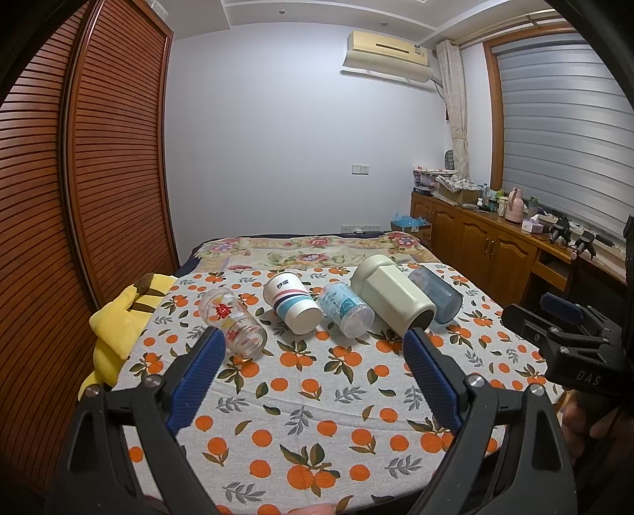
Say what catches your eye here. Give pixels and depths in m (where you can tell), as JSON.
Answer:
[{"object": "yellow plush toy", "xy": [119, 321], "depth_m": 0.428}, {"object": "blue translucent cup", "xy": [436, 293], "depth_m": 0.368}, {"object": "slatted wooden wardrobe", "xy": [99, 159]}, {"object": "wooden sideboard", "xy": [495, 238], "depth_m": 1.309}, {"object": "orange-print cloth", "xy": [317, 396], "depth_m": 0.253}, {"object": "cream faceted mug", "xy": [392, 295], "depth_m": 0.342}]

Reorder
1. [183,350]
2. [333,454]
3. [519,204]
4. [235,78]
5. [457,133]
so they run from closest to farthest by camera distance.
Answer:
[333,454], [183,350], [519,204], [235,78], [457,133]

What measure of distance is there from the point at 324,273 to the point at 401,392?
1.083 feet

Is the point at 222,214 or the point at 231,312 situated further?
the point at 222,214

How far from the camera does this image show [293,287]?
14.42 inches

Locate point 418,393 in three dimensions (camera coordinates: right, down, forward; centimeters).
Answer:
(12.7, 16.0, 25.0)

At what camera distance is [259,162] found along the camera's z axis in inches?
80.89

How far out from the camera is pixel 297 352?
1.053ft

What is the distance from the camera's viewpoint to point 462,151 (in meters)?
1.851

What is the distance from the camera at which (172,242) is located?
1.253 meters

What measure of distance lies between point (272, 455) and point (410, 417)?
0.507 ft

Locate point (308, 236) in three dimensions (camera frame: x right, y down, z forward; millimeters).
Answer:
(-49, -179, 1620)

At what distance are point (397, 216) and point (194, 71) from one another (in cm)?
246.7

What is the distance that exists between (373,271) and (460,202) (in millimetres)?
1767

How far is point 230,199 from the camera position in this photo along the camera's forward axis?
2143 millimetres

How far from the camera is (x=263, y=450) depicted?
0.604ft

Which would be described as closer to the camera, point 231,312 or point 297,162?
point 231,312

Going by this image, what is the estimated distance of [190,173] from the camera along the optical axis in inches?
77.43
